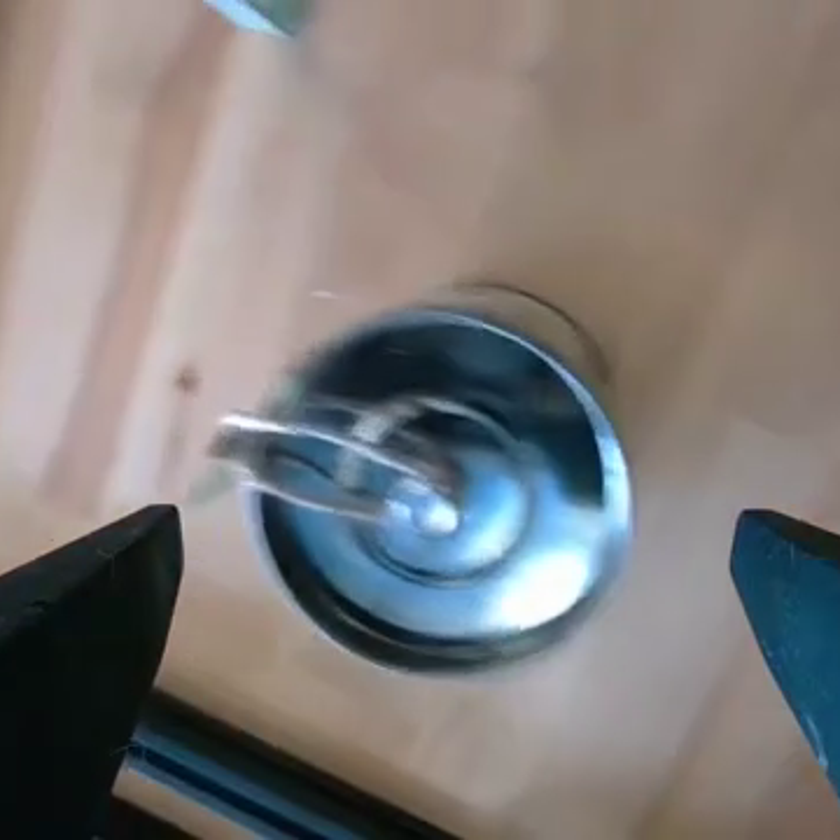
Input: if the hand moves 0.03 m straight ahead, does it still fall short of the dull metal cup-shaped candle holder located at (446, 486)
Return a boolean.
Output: true
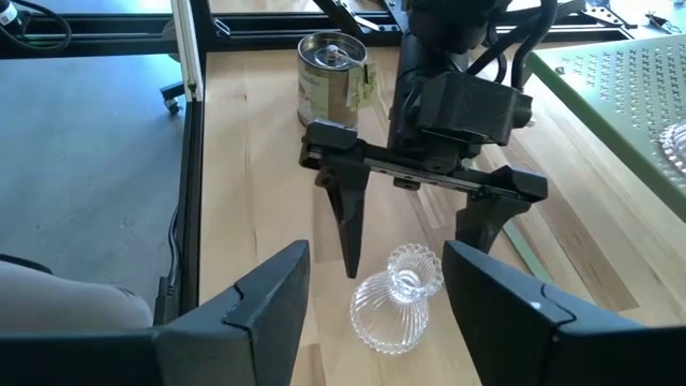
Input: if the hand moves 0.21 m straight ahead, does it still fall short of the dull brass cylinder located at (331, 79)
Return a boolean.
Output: true
